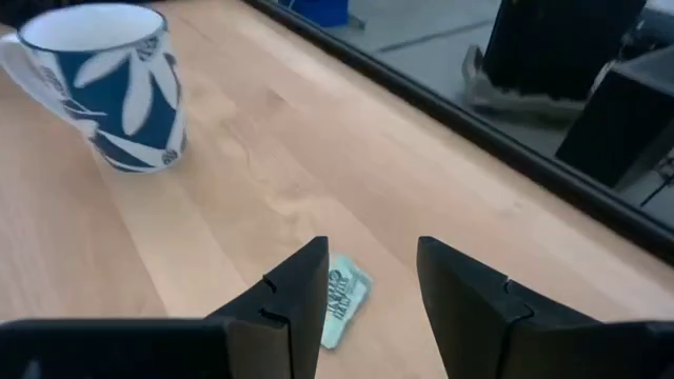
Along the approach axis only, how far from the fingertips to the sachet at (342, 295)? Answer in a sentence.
Measured along the approach axis, the fingertips are short of the sachet at (342, 295) by 0.077 meters.
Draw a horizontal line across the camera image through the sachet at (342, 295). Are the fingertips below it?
No.
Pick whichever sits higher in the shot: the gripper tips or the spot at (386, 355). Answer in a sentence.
The gripper tips are higher in the shot.
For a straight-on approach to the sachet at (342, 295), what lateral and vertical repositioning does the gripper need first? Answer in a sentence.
Aligning the claw with the sachet at (342, 295) in the gripper's own frame takes 0.009 meters to the left and 0.078 meters down.
